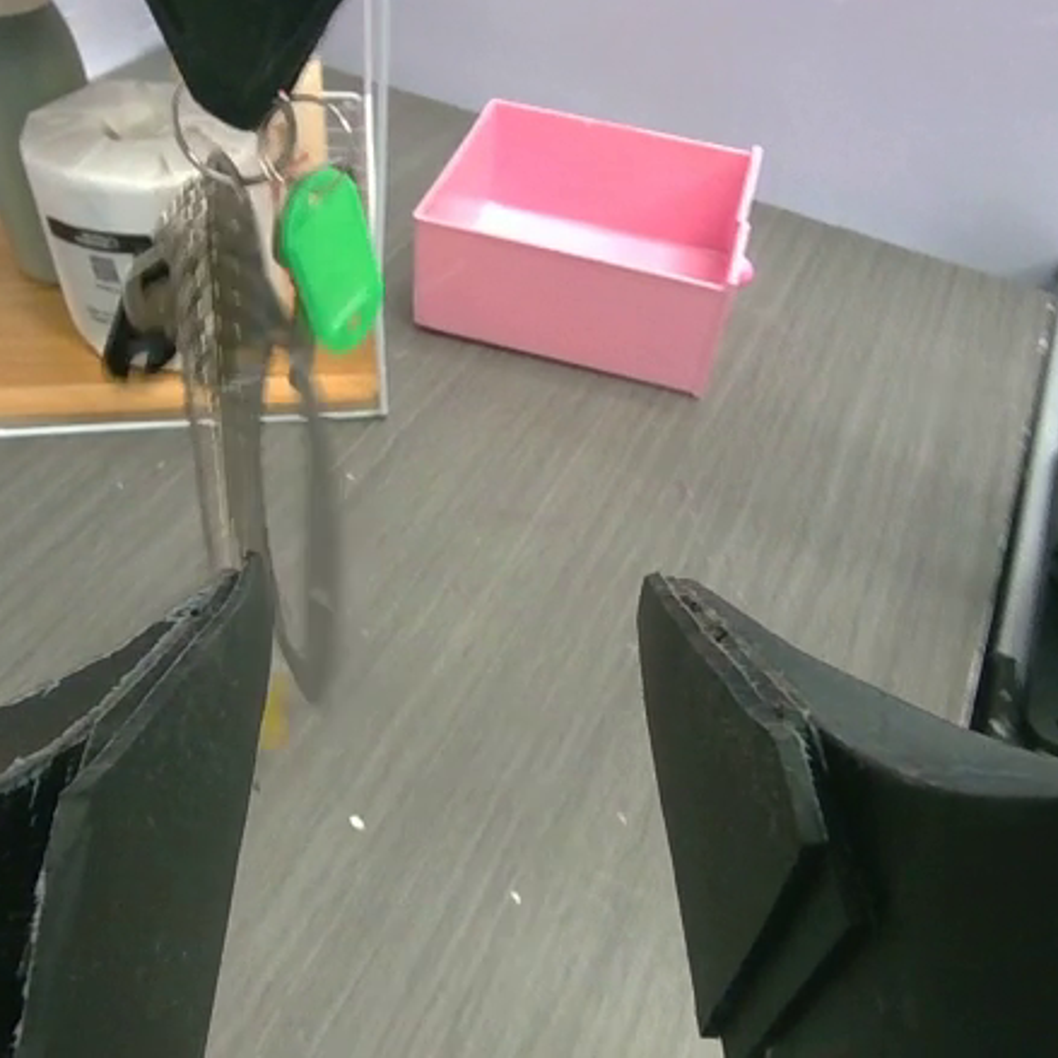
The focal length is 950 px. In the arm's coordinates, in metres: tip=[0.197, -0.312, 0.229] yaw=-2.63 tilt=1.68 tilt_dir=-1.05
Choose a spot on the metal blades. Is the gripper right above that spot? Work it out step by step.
Metal blades: at (225, 360)
Where the gripper would land: (443, 1026)
Offset right in the image ≈ -0.053 m
Offset up in the image ≈ 0.076 m
Image right, in the arm's axes = (cos(yaw), sin(yaw)) = (cos(-2.63), sin(-2.63)) = (-0.872, -0.490)
Image up, in the arm's axes = (-sin(yaw), cos(yaw)) = (0.490, -0.872)
Move = offset right * image right + offset up * image up = -0.053 * (-0.872, -0.490) + 0.076 * (0.490, -0.872) = (0.083, -0.040) m
New position = tip + move = (0.197, -0.312) + (0.083, -0.040) = (0.280, -0.352) m
Length of the move = sqrt(0.083^2 + (-0.040)^2) = 0.092 m
Lined up (within 0.02 m)? 0.092 >= 0.02, so no
